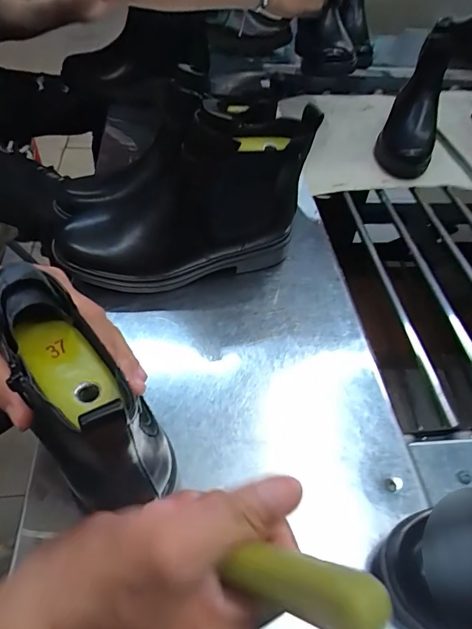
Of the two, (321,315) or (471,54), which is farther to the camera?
(471,54)

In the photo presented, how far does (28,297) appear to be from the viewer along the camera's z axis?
0.751 feet

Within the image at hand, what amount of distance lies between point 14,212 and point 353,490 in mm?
607

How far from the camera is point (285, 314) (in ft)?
1.455

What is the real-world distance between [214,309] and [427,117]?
53.6 centimetres

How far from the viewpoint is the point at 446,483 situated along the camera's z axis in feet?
1.118

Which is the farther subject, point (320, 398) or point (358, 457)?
point (320, 398)

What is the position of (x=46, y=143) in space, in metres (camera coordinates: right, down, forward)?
(-0.772, -0.696, 1.723)

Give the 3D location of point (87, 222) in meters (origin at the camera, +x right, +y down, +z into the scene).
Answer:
(-0.155, -0.096, 0.441)

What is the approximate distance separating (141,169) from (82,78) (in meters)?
0.402

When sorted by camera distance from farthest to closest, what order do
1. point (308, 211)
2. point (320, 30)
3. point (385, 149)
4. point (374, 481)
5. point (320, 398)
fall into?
point (320, 30) → point (385, 149) → point (308, 211) → point (320, 398) → point (374, 481)

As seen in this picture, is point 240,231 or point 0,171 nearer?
point 240,231

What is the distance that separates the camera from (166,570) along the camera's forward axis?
17.7 cm

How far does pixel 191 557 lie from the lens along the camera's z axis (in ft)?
0.589

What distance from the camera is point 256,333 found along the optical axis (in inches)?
16.70

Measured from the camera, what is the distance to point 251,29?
909 millimetres

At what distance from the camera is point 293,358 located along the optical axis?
40.8 cm

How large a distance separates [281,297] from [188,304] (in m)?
0.101

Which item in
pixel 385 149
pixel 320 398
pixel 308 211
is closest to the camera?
pixel 320 398

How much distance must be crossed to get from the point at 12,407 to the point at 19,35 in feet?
3.165

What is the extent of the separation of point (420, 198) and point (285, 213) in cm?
36.8

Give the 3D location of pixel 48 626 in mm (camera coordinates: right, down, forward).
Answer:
(-81, 135, 183)

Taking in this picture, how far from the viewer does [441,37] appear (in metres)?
0.683
